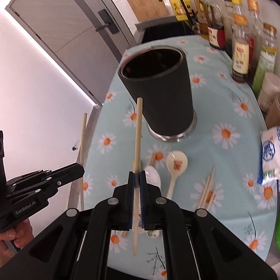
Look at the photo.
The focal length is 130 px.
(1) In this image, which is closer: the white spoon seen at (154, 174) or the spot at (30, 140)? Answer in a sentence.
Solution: The white spoon seen at (154, 174) is closer to the camera.
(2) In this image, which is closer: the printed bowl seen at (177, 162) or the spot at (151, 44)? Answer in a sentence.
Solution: The printed bowl seen at (177, 162) is closer to the camera.
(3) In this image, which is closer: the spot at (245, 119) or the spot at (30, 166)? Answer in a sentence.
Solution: The spot at (245, 119) is closer to the camera.
